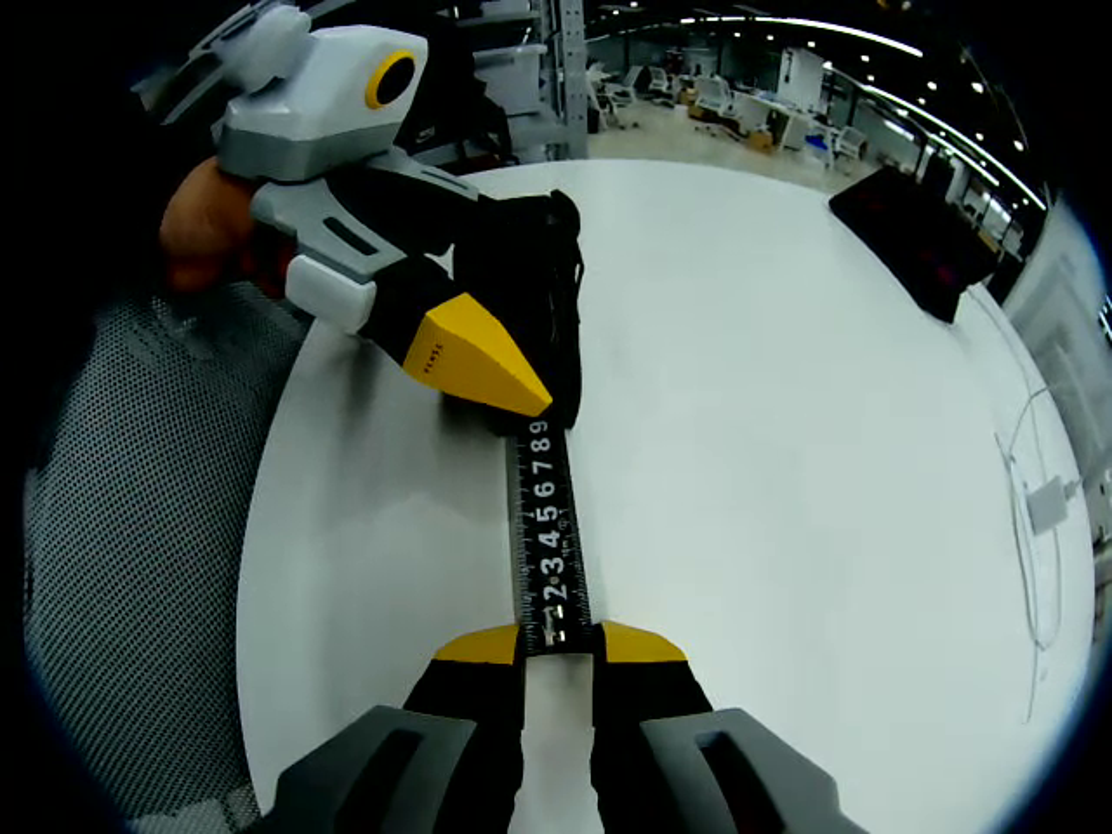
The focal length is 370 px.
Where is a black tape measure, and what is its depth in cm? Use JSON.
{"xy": [553, 607], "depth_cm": 10.7}
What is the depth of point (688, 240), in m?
0.234
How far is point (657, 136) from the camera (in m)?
2.358
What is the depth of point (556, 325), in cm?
14.2
